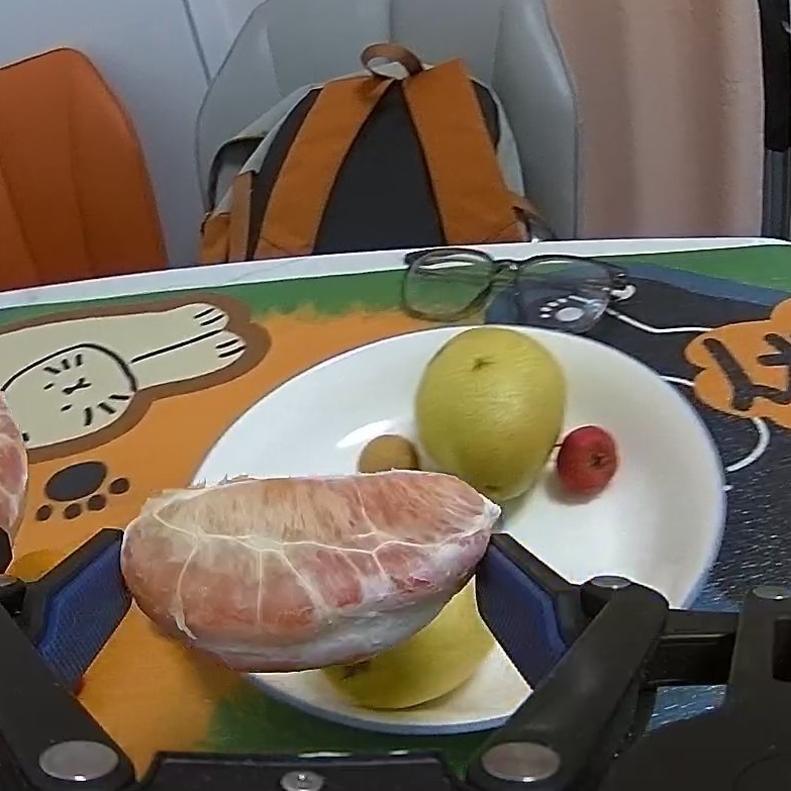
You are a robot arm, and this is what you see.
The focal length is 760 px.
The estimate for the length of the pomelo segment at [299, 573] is 59 millimetres.
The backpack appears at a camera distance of 742 millimetres.
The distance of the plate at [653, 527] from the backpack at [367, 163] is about 560 millimetres.
